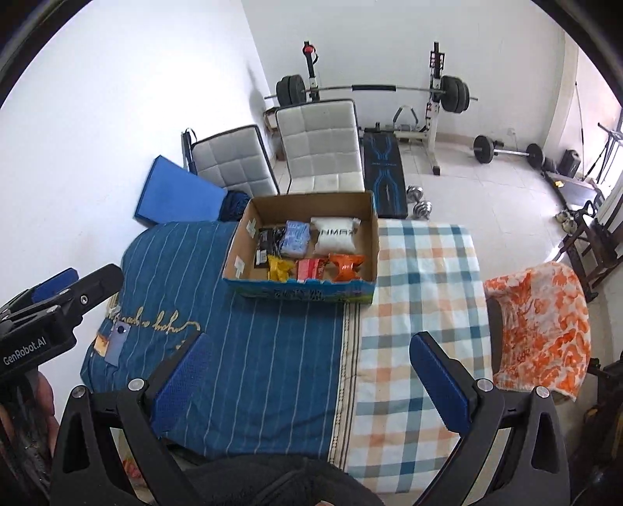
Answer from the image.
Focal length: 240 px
The orange packet seen at [347, 267] sits 50.5 cm from the camera.
The white packet seen at [336, 236] sits 54.5 cm from the camera.
The phone seen at [119, 339] sits 55.4 cm from the camera.
The cloth-covered table seen at [273, 350] sits 49.5 cm from the camera.
The red packet seen at [310, 269] sits 54.4 cm from the camera.
The yellow packet seen at [281, 269] sits 54.5 cm from the camera.
